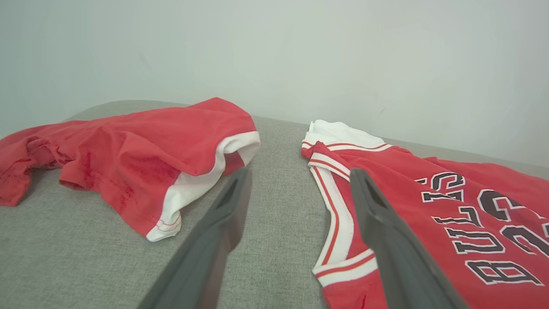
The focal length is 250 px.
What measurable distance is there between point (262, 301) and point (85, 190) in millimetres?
195

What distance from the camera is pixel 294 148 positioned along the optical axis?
1.138ft

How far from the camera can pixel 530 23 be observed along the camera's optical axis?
48.7 cm

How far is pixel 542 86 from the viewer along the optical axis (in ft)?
1.813

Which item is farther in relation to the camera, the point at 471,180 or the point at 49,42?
the point at 49,42

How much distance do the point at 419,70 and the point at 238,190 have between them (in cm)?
62.1

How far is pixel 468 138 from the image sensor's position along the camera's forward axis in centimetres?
63.5

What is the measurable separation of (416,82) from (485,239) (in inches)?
17.51

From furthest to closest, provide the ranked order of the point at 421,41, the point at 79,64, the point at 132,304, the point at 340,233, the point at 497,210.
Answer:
the point at 79,64
the point at 421,41
the point at 497,210
the point at 340,233
the point at 132,304

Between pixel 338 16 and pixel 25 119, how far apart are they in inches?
33.78

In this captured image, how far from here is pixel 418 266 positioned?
0.201 ft

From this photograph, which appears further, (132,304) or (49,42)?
(49,42)

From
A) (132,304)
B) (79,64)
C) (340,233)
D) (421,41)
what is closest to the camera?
(132,304)

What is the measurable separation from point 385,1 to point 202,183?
522mm

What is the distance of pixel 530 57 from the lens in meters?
0.521

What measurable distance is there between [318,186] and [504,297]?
7.27 inches

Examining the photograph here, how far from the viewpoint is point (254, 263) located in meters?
0.199

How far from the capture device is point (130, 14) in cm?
53.6

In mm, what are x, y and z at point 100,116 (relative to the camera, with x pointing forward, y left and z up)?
(406, 277, 60)

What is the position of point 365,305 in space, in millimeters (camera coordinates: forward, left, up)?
(170, -65, -107)

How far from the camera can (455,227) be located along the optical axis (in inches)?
9.54

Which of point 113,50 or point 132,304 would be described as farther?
point 113,50

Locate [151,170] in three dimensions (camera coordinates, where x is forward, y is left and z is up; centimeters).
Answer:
(21.7, 10.4, -1.3)
